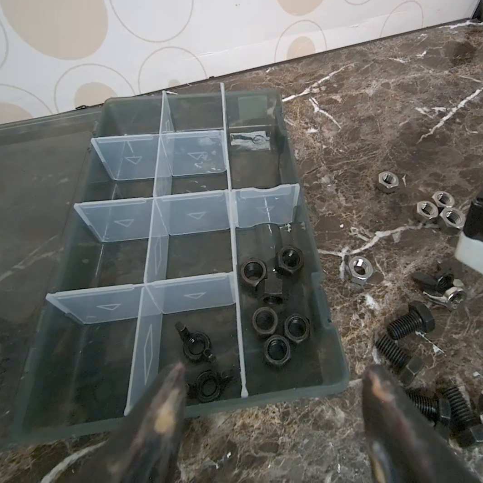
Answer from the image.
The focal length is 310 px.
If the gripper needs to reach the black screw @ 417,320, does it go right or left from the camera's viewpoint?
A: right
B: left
A
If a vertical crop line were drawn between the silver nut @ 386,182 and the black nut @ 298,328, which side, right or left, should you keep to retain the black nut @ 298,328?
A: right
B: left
B
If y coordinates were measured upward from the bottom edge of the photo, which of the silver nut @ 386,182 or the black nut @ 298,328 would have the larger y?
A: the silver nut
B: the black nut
A
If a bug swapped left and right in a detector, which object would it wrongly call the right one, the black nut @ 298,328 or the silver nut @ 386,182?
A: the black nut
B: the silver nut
A
